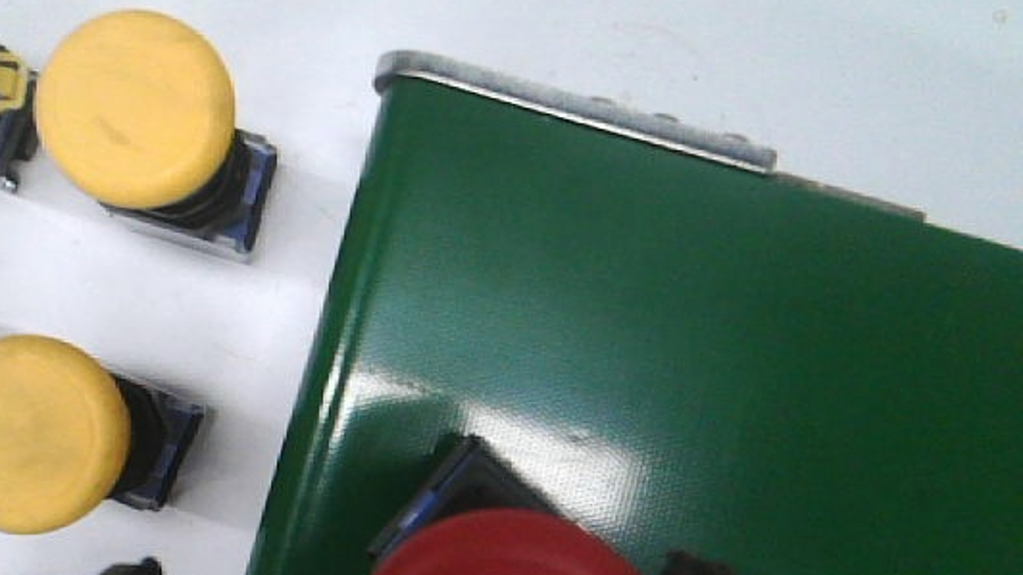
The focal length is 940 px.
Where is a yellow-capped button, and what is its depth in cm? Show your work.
Location: (135, 102)
Edge pixels: (67, 38), (208, 179)
Span in the image = sqrt((208 - 67)^2 + (179 - 38)^2) = 199 px
Real span ≈ 3.8 cm
Distance = focal length * real span / span in the image = 940 * 3.8 / 199 = 17.9 cm
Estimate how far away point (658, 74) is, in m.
0.260
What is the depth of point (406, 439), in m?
0.186
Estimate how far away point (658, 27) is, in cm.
26.1
